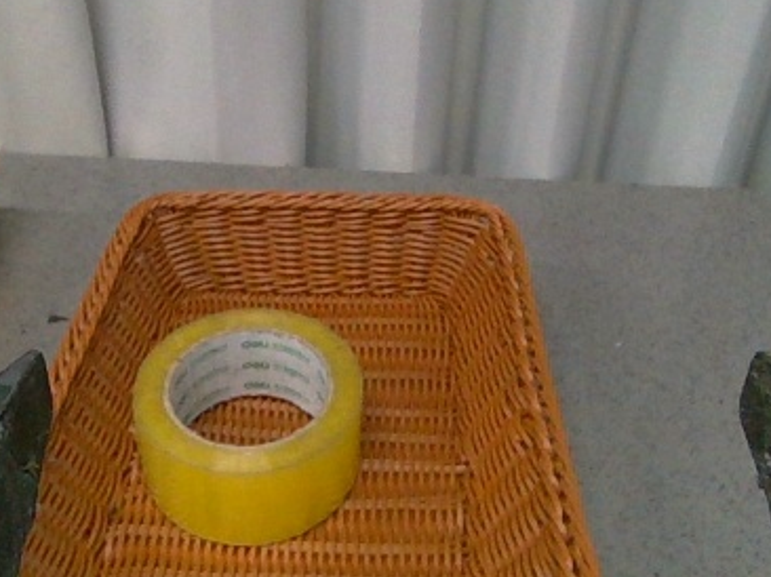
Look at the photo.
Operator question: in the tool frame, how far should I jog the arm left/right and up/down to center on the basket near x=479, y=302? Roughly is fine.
9 cm right / 24 cm down
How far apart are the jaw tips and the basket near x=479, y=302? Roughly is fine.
~40 cm
